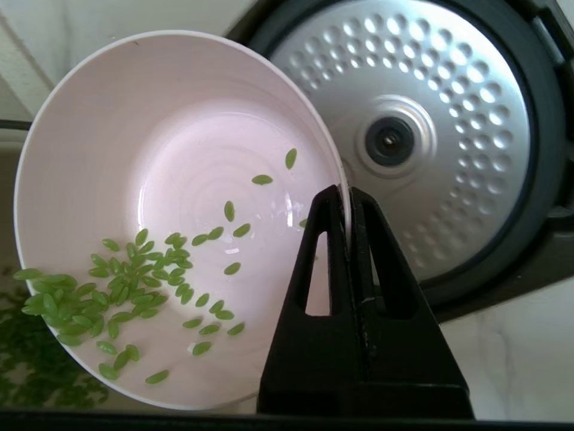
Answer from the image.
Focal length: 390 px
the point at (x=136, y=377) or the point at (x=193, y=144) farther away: The point at (x=193, y=144).
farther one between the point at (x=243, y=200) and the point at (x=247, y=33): The point at (x=247, y=33).
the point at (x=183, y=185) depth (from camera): 18.1 cm.
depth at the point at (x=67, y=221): 16.1 cm.
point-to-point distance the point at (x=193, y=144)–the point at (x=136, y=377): 9.8 cm.
